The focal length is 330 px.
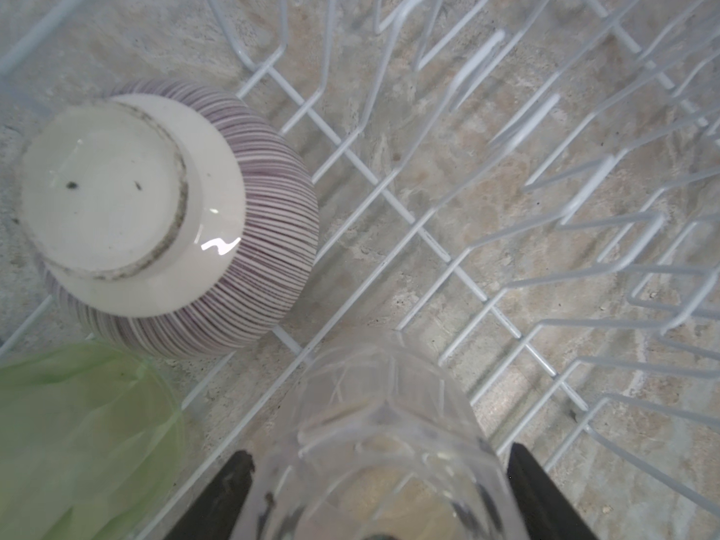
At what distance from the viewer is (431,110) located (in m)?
0.190

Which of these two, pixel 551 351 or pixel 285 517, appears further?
pixel 551 351

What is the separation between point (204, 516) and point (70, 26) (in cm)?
23.5

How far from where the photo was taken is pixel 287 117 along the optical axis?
18.5cm

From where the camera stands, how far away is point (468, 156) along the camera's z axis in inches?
7.46

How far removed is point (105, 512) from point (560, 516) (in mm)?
135

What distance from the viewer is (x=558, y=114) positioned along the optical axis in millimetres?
192

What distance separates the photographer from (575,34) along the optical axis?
0.194 m

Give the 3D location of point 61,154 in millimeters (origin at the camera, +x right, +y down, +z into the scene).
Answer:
(-88, -32, 101)

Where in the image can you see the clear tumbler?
[380, 462]

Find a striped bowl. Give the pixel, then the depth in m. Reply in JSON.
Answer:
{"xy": [170, 220], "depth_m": 0.100}

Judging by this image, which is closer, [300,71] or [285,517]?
[285,517]

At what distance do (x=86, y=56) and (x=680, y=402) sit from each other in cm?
38.2

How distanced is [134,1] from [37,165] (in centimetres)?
13.8

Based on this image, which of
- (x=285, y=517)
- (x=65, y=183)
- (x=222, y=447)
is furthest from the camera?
(x=222, y=447)

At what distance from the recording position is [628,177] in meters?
0.193

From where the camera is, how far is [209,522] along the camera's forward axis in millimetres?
73

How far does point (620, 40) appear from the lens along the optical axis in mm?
195

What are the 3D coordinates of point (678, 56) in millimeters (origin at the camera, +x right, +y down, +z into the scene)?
(192, -120, 197)
